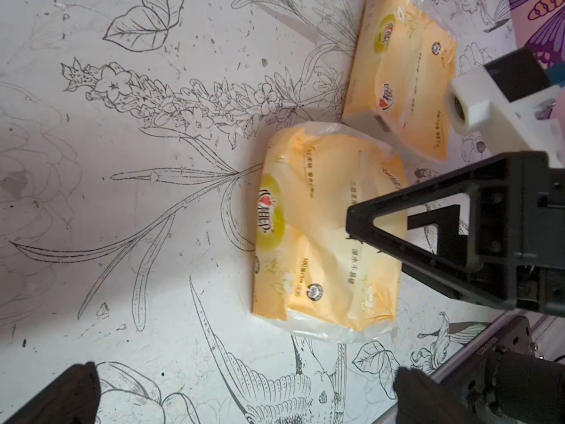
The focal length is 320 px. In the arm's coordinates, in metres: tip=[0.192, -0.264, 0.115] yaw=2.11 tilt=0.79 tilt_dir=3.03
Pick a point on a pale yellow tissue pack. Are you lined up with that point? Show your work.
Pale yellow tissue pack: pixel (326, 284)
Where the gripper would land, going straight down: (154, 321)
Error right in the image ≈ 0.098 m
Error up in the image ≈ 0.017 m
Image right, in the arm's axes = (cos(yaw), sin(yaw)) = (cos(2.11), sin(2.11)) = (-0.513, 0.858)
Image up, in the arm's axes = (-sin(yaw), cos(yaw)) = (-0.858, -0.513)
Move = error right · image right + error up · image up = 0.098 · (-0.513, 0.858) + 0.017 · (-0.858, -0.513) = (-0.065, 0.075) m
Target = tip + move = (0.192, -0.264) + (-0.065, 0.075) = (0.127, -0.189) m
Length of the move = √((-0.065)² + 0.075²) = 0.099 m
Lined up (within 0.02 m)? 0.099 ≥ 0.02, so no
